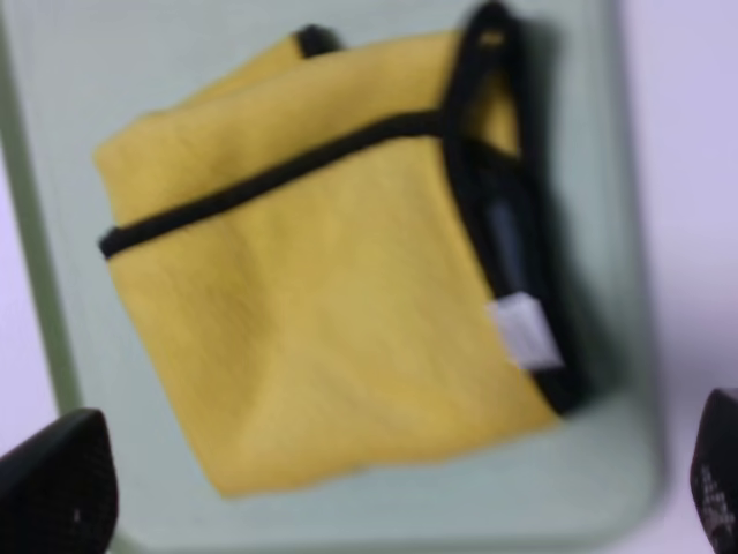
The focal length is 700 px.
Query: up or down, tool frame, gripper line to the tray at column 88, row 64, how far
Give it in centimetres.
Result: up 4 cm
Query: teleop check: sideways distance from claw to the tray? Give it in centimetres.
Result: left 13 cm
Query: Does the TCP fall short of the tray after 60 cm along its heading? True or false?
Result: false
